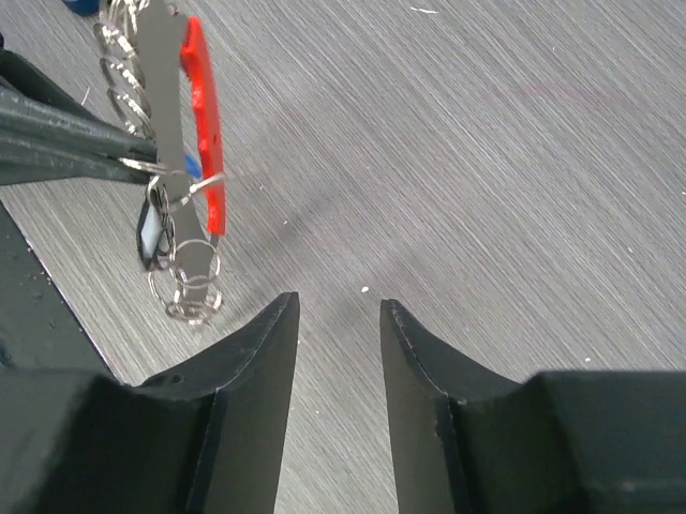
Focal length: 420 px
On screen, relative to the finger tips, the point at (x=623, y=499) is lower.
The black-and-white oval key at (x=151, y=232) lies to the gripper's left.
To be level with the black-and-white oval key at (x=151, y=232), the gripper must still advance 3.1 centimeters.
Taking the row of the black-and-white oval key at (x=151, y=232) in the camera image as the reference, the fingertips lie below it.
